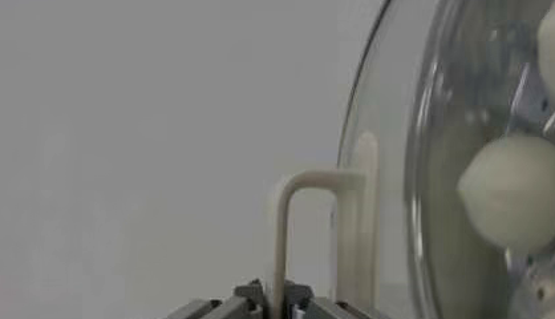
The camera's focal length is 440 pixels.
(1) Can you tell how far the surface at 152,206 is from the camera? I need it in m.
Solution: approximately 0.507 m
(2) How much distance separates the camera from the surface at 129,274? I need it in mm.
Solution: approximately 501 mm
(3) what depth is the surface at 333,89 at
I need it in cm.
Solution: approximately 52.6 cm
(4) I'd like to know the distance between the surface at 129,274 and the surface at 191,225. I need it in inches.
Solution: approximately 3.7 in
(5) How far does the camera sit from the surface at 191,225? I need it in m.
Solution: approximately 0.507 m
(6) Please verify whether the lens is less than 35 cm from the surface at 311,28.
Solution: no
